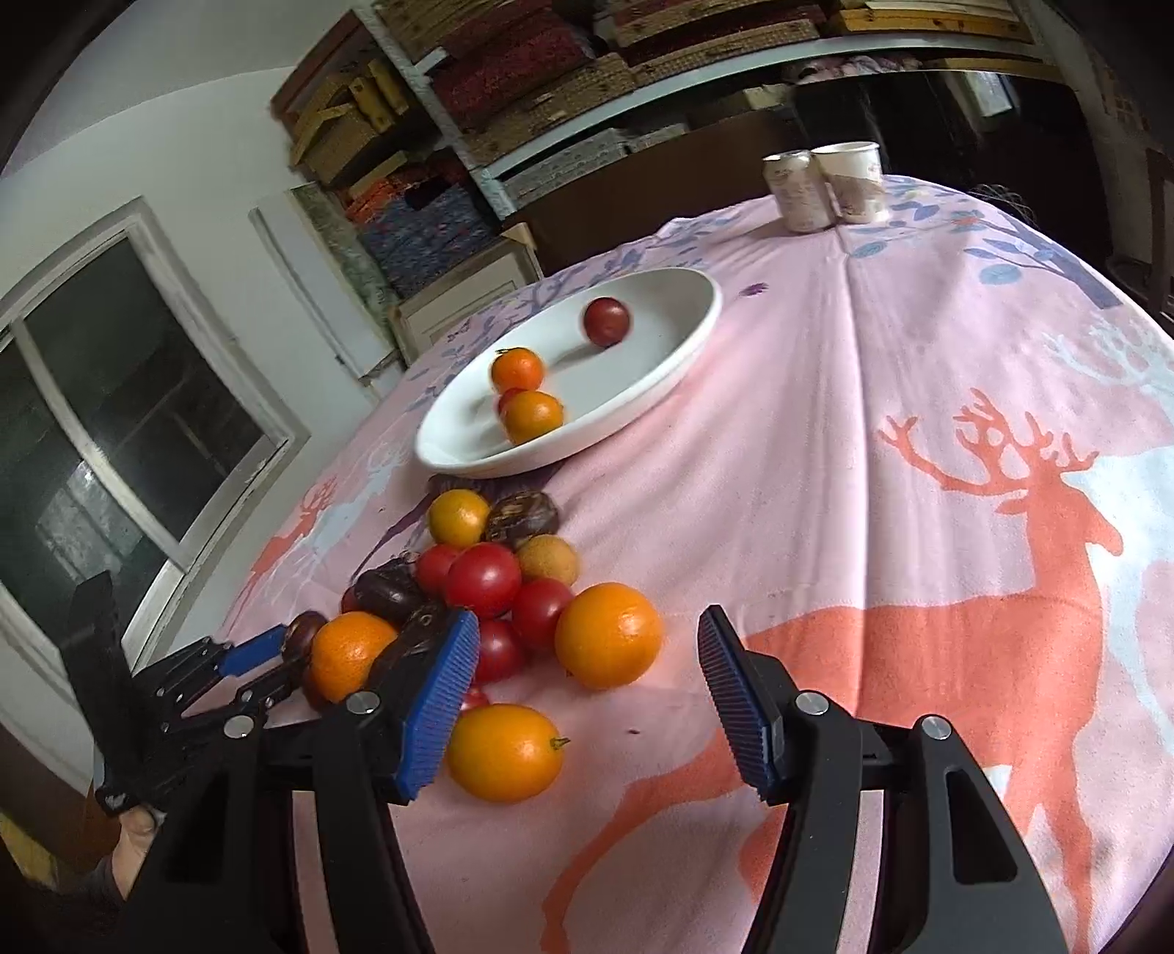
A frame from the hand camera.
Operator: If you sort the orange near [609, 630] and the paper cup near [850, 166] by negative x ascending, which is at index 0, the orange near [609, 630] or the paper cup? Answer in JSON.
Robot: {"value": "the paper cup"}
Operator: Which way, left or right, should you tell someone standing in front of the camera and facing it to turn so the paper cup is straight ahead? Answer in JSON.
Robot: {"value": "left"}
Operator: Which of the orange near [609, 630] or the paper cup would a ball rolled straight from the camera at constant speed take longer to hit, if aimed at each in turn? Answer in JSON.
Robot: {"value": "the paper cup"}
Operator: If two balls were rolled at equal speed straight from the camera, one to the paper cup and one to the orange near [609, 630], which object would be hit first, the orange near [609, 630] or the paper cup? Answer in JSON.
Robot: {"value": "the orange"}
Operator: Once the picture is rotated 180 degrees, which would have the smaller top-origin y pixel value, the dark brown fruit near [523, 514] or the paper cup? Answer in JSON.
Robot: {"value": "the dark brown fruit"}
